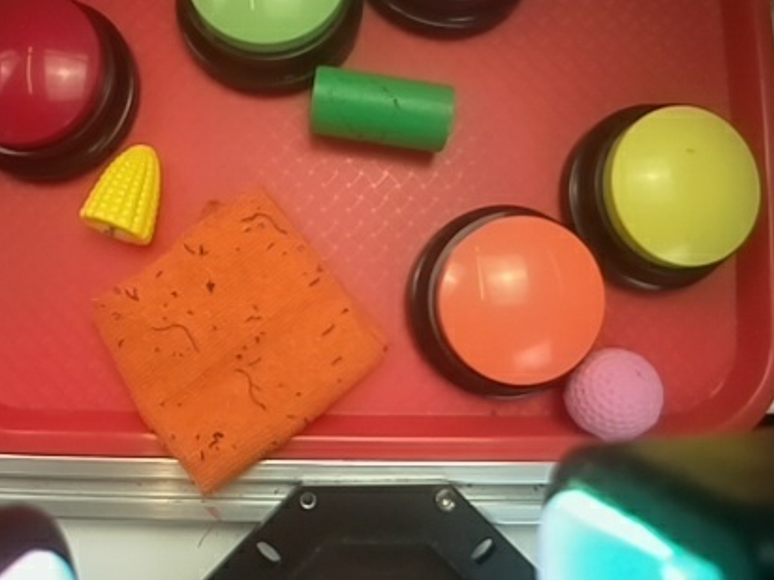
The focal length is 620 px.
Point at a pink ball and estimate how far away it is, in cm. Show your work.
Position in the image: (617, 391)
Endpoints: (584, 428), (649, 363)
Size in pixels = sqrt((649 - 584)**2 + (428 - 363)**2) = 92 px
Actual size ~ 4.0 cm
Depth = focal length * actual size / size in pixels = 620 * 4.0 / 92 = 27.0 cm
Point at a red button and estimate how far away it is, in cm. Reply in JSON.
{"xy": [30, 76], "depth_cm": 25.1}
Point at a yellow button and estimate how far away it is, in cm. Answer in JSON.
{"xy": [671, 188], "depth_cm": 25.3}
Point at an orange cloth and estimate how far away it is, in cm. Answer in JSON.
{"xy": [237, 336], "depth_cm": 26.7}
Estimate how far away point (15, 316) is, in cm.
28.4
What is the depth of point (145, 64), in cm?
28.9
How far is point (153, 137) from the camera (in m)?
0.287
